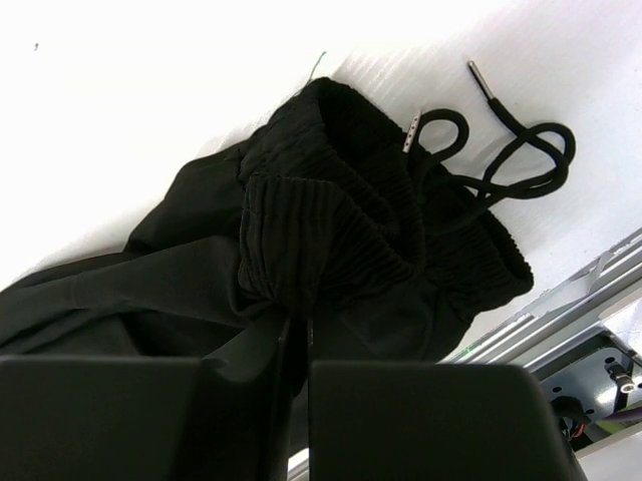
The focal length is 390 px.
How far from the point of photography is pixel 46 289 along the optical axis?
0.224 m

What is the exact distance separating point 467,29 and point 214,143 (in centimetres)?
12.7

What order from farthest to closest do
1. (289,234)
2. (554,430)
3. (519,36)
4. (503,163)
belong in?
(503,163) > (519,36) > (289,234) > (554,430)

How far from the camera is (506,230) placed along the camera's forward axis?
0.663 ft

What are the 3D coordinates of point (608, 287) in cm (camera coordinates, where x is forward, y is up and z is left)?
(24.1, -2.5, -17.8)

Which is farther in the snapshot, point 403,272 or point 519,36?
point 519,36

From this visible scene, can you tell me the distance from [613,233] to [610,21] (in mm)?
112

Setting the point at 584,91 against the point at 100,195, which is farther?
the point at 100,195

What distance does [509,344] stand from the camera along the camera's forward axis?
0.270m

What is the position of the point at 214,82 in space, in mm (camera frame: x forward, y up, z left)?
(181, 76, 50)

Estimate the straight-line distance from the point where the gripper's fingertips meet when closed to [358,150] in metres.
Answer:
0.072

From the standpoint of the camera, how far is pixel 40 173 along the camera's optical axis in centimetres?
20.9

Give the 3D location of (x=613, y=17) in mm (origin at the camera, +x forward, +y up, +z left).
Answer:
(162, 95, -122)

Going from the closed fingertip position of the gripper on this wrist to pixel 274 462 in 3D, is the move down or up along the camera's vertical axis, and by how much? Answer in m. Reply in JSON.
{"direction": "down", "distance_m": 0.028}

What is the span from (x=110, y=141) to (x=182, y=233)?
0.058m

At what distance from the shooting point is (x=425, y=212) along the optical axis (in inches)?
7.78

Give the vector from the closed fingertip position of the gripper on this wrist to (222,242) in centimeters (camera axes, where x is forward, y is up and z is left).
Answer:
(4.7, 1.9, 4.3)

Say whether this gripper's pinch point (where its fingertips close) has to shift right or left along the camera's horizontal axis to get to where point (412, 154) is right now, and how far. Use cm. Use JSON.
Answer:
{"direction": "right", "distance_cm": 4.9}

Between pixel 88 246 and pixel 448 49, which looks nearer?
pixel 448 49

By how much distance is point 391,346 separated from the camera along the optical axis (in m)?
0.226

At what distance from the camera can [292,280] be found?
122 millimetres

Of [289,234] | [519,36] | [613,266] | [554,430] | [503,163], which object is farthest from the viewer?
[613,266]

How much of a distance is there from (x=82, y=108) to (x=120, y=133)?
0.020m

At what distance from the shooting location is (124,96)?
186mm

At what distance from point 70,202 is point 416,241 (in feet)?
0.623

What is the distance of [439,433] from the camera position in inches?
1.18

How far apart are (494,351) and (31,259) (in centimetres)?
30.9
